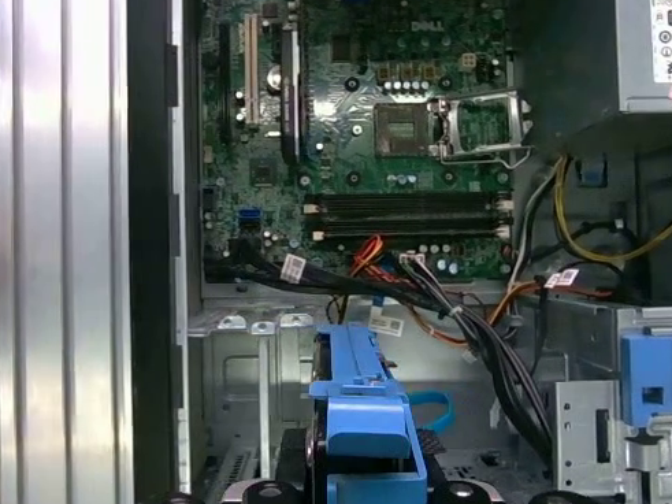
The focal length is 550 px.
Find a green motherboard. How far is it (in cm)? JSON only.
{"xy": [411, 47], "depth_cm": 43.2}
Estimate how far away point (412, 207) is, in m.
0.421
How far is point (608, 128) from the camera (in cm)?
32.7
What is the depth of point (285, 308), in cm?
41.2
